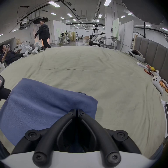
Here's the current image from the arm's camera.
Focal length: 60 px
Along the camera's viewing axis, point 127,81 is 22.3 cm out.
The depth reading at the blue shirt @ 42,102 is 10.3 cm.
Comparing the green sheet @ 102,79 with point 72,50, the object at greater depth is point 72,50.
